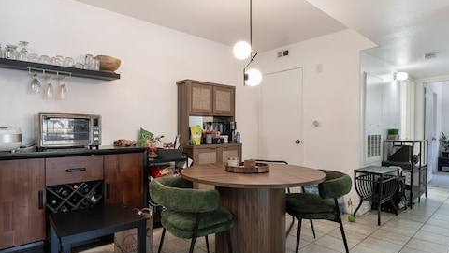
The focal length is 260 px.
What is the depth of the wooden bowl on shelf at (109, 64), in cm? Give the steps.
Opposite edges: (94, 57), (121, 62)
Real size ≈ 32.7 cm
Size in the image = sqrt((121 - 94)^2 + (62 - 57)^2) = 27 px
Depth = focal length * real size / size in the image = 260 * 32.7 / 27 = 314.9 cm
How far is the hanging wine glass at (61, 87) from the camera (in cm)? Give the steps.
Opposite edges: (62, 75), (62, 99)
Real size ≈ 26.1 cm
Size in the image = 99 - 75 = 24 px
Depth = focal length * real size / size in the image = 260 * 26.1 / 24 = 282.8 cm
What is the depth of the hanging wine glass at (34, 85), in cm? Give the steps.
Opposite edges: (35, 74), (35, 94)
Real size ≈ 20.1 cm
Size in the image = 94 - 74 = 20 px
Depth = focal length * real size / size in the image = 260 * 20.1 / 20 = 261.3 cm
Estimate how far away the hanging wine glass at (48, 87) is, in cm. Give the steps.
Opposite edges: (50, 76), (48, 99)
Real size ≈ 24.0 cm
Size in the image = sqrt((50 - 48)^2 + (99 - 76)^2) = 23 px
Depth = focal length * real size / size in the image = 260 * 24.0 / 23 = 271.3 cm
